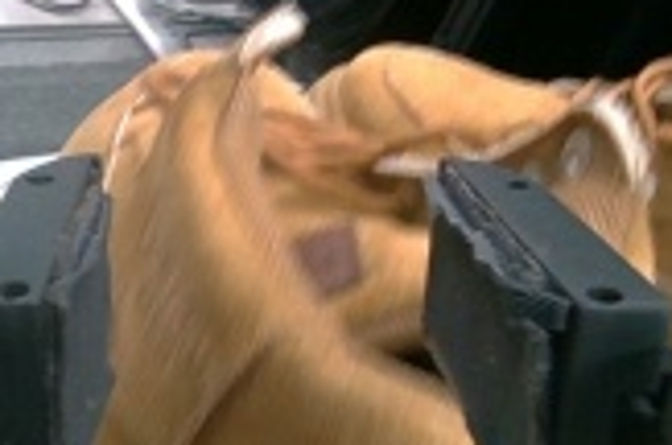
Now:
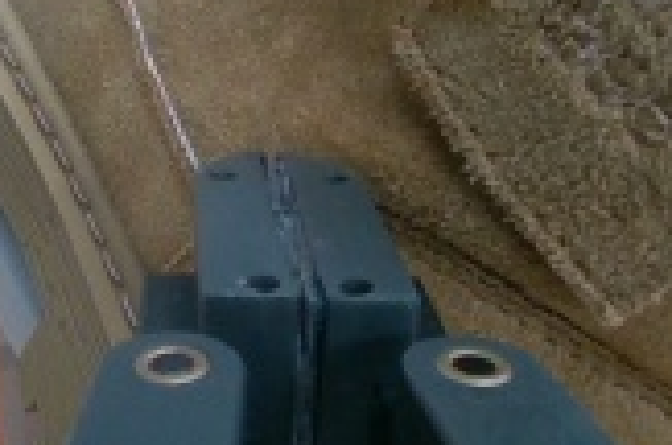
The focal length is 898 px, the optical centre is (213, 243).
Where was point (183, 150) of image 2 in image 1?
hidden
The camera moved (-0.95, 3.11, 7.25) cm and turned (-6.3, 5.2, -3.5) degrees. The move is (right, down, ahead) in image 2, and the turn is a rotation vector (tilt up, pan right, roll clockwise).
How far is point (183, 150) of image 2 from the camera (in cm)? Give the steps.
In image 1: hidden, so can't triangulate
Depth by eye ≈ 14.1 cm
